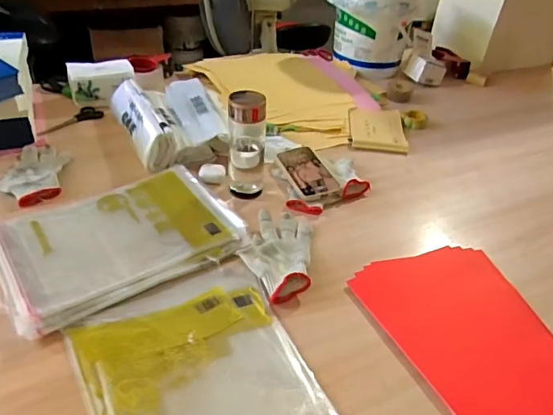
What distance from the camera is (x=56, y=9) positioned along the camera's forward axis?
2.341 meters

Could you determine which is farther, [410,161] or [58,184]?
[410,161]

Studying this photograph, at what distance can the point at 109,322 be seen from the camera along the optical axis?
1.929 ft

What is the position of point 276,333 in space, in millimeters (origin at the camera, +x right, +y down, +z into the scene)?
(0, 167, 615)

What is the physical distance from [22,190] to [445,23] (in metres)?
1.402

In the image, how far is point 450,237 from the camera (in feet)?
2.823

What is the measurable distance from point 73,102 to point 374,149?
0.700 metres

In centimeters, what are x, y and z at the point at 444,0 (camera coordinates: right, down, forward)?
(57.2, -70.4, 157.3)

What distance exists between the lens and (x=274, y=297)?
652 mm

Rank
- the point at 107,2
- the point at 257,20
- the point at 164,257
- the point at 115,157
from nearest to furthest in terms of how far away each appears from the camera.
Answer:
the point at 164,257 < the point at 115,157 < the point at 257,20 < the point at 107,2

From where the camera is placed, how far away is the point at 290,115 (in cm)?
116.5

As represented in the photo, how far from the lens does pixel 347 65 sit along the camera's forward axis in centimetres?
140.6

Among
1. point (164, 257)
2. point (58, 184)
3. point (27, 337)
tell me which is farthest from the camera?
point (58, 184)

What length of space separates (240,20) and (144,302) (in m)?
1.100

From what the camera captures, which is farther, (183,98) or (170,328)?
(183,98)

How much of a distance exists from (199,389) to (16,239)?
1.238ft

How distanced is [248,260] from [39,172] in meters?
0.448

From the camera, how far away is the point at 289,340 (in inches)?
23.94

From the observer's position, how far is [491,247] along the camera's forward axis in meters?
0.844

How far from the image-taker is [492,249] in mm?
838

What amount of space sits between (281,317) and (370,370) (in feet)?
0.466

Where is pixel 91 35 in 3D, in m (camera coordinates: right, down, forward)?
(-1.008, -0.941, 2.619)

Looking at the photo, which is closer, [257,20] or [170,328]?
[170,328]
